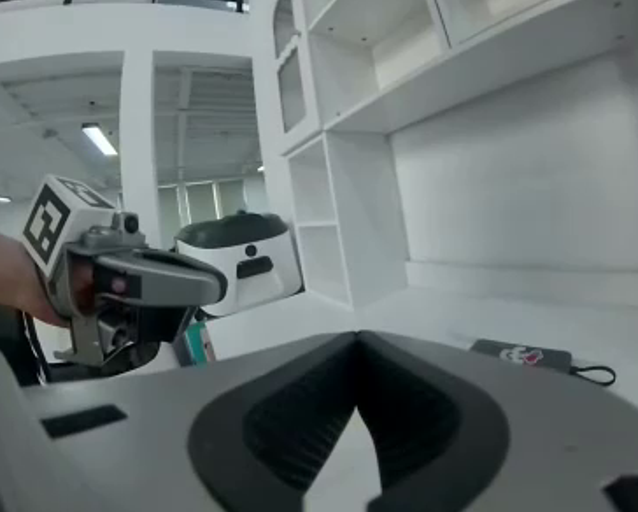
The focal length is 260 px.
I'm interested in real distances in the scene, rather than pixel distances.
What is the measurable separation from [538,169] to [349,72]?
617 millimetres

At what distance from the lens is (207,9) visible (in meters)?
1.566

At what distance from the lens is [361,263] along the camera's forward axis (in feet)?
2.510

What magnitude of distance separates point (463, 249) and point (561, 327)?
1.082ft

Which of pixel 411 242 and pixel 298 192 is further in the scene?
pixel 298 192

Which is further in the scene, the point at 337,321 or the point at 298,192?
the point at 298,192

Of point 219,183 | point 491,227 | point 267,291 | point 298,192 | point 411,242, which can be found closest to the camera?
point 491,227

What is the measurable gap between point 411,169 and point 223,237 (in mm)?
850

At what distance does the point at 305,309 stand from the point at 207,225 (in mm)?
671

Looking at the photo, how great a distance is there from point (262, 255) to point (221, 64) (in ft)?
5.980

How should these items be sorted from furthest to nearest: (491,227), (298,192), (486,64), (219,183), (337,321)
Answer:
(219,183)
(298,192)
(337,321)
(491,227)
(486,64)

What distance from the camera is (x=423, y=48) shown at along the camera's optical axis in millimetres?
560

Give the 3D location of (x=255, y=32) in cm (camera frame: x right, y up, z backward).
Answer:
(-58.9, 176.7, -164.4)

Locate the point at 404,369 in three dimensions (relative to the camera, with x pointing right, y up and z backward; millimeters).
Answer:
(26, -37, -80)

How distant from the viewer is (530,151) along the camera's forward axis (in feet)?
1.428

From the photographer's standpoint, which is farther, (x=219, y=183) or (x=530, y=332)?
(x=219, y=183)

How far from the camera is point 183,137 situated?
363.1 cm

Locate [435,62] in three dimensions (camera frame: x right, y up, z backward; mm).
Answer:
(190, 317, -331)

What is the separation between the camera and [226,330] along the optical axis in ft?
2.614

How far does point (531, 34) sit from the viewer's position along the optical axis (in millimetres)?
218

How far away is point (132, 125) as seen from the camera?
4.913 ft

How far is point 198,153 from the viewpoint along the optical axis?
4.641 metres

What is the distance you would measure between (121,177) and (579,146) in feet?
7.226
